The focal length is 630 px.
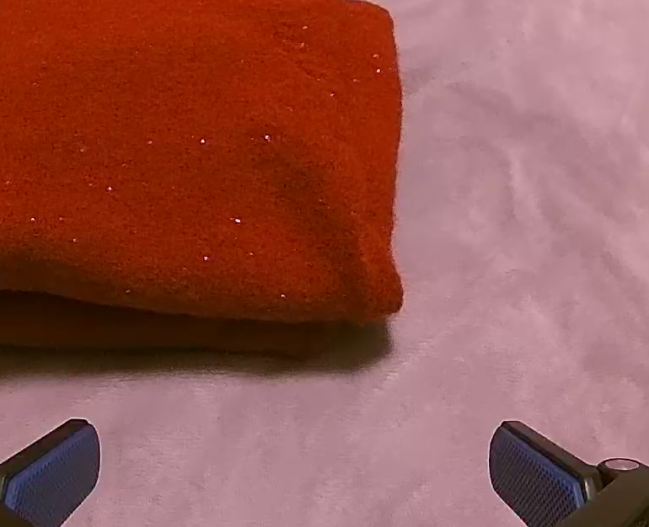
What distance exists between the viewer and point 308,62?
299 millimetres

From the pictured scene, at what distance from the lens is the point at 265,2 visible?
32.2 cm

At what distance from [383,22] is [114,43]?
17.9 centimetres

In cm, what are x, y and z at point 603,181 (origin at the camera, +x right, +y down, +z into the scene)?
(17.4, -5.1, 36.1)

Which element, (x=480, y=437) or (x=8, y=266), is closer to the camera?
(x=8, y=266)

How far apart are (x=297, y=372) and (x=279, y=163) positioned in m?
0.092

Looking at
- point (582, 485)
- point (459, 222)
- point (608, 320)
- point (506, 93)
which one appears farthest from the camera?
point (506, 93)

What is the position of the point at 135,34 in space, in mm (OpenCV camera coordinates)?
(-94, -116, 291)

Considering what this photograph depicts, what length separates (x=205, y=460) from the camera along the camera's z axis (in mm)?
250

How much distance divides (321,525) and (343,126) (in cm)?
17.3

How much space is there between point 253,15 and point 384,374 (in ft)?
0.641

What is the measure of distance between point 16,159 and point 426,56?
11.34 inches

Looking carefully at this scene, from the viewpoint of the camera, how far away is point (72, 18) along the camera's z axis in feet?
0.984

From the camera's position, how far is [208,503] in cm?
23.9

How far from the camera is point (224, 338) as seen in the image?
27.2cm

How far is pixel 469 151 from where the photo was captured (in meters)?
0.368

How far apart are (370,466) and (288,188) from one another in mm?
121

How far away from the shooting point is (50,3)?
1.021 ft

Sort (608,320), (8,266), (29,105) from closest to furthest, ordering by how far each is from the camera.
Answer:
(8,266)
(29,105)
(608,320)

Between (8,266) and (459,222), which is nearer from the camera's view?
(8,266)

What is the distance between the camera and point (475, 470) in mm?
252

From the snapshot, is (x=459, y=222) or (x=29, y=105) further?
(x=459, y=222)

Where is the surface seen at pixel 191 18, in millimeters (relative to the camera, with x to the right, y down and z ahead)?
(-68, -129, 305)
